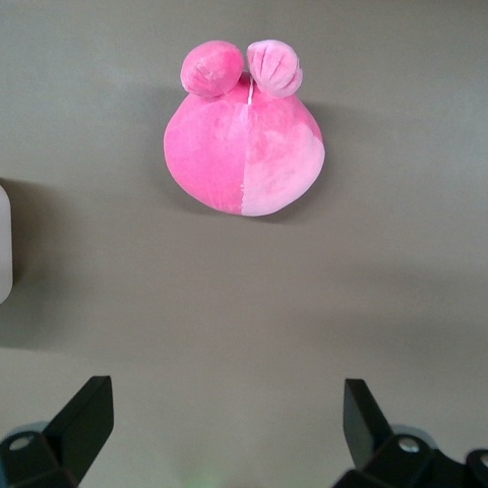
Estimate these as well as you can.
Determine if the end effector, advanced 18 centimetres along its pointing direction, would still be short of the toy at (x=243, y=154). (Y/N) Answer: Y
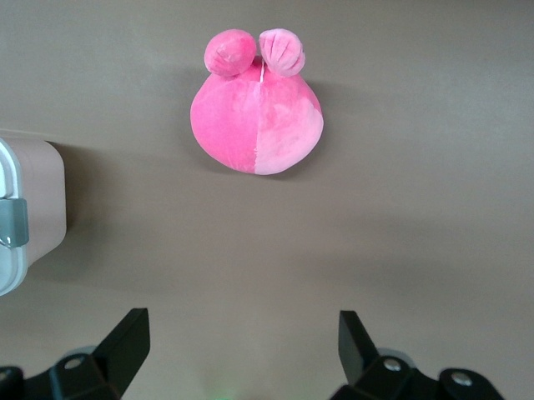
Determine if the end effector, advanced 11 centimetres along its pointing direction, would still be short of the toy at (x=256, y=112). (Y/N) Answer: Y
